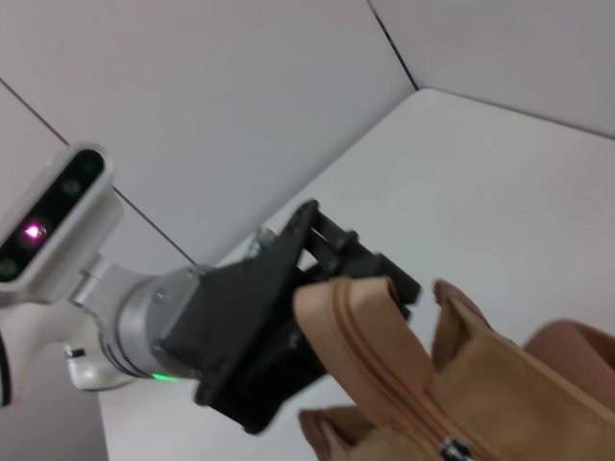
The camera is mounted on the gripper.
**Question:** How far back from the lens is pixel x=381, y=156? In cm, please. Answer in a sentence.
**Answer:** Measured from the camera, pixel x=381, y=156 is 74.7 cm away.

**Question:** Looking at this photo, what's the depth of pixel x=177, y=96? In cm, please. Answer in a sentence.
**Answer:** In this image, the depth of pixel x=177, y=96 is roughly 71.3 cm.

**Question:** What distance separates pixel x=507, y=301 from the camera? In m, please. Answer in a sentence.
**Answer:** The estimated depth of pixel x=507, y=301 from the camera is 0.484 m.

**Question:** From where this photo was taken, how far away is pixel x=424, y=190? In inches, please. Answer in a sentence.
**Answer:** The distance between the lens and pixel x=424, y=190 is 25.5 in.

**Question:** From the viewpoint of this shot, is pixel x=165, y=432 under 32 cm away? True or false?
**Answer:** False

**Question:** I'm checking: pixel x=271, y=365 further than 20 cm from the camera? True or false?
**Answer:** False

